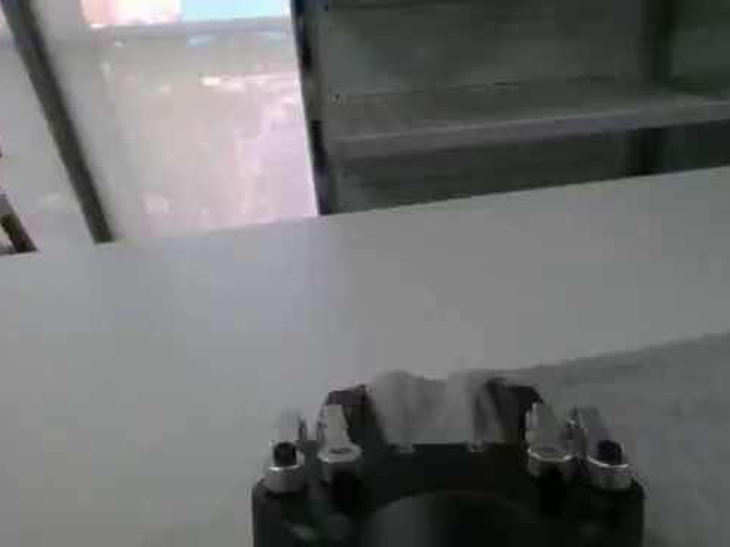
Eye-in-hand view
### what is distance of the spot at (34,232) to the camera
I need it in meters. Reply in plain English.
It's about 1.59 m away.

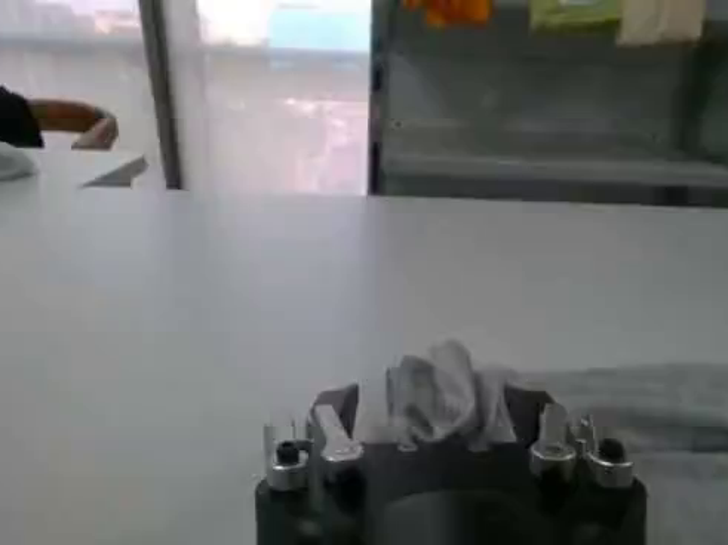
### what is distance of the spot at (630,431) to the camera
I need it in meters. Reply in plain English.
It's about 0.24 m away.

